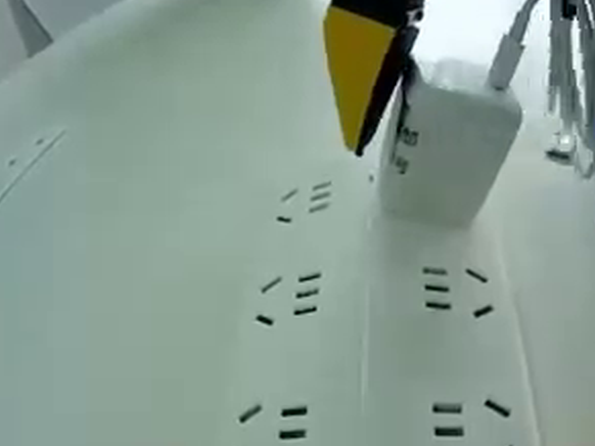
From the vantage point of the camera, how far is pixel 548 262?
15.6 cm

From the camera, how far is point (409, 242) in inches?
5.85

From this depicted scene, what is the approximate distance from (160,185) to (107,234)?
0.147ft

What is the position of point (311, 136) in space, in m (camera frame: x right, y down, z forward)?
(0.008, -0.053, 0.259)

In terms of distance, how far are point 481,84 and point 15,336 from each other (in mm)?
247

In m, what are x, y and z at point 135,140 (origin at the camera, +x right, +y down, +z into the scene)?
(-0.125, -0.065, 0.312)

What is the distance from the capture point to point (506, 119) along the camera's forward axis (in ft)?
0.378

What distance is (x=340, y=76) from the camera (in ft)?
0.405

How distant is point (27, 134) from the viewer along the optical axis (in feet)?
1.354

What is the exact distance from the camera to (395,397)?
0.332 feet

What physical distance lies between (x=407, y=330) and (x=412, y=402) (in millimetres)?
21

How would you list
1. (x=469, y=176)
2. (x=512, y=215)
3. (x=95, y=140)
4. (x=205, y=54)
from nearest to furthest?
(x=469, y=176)
(x=512, y=215)
(x=95, y=140)
(x=205, y=54)

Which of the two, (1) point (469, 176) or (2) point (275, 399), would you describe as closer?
(2) point (275, 399)

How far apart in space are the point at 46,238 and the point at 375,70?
0.780 ft

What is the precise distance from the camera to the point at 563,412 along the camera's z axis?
112 mm

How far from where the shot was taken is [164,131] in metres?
0.310

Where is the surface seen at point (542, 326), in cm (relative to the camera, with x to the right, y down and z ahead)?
(9.0, 3.7, 13.7)

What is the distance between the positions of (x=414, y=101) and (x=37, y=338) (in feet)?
0.676

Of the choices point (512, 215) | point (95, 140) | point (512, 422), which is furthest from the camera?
point (95, 140)

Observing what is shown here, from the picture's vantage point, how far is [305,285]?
134 millimetres

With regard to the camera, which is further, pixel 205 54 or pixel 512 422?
pixel 205 54

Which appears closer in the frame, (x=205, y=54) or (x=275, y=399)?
(x=275, y=399)

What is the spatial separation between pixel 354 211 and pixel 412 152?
38 millimetres
